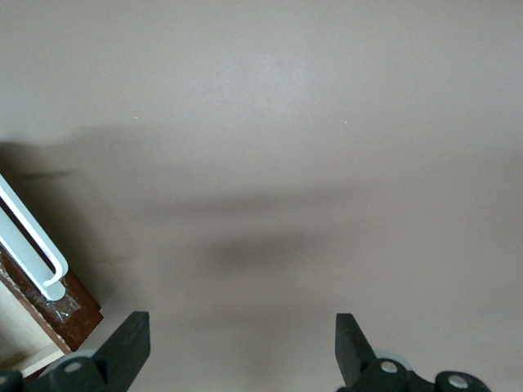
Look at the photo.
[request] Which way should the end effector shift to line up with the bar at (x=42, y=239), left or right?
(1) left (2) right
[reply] (1) left
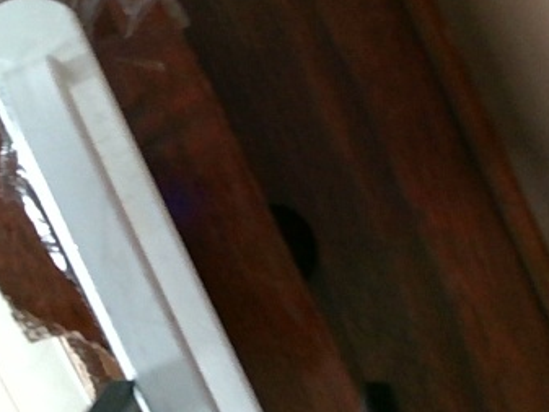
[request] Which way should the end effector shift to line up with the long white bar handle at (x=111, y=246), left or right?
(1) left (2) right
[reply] (1) left
